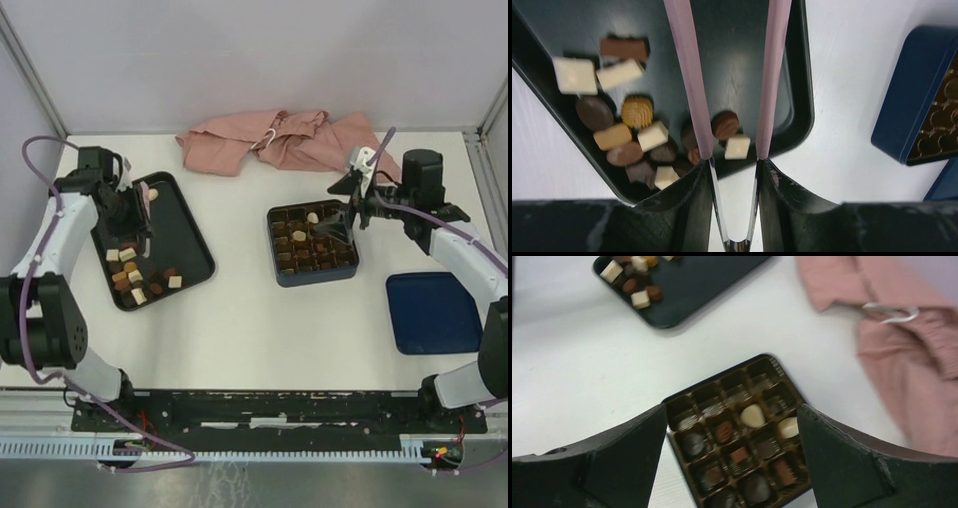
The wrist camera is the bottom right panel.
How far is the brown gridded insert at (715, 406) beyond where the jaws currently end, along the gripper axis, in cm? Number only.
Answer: 10.8
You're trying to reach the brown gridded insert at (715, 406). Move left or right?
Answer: left
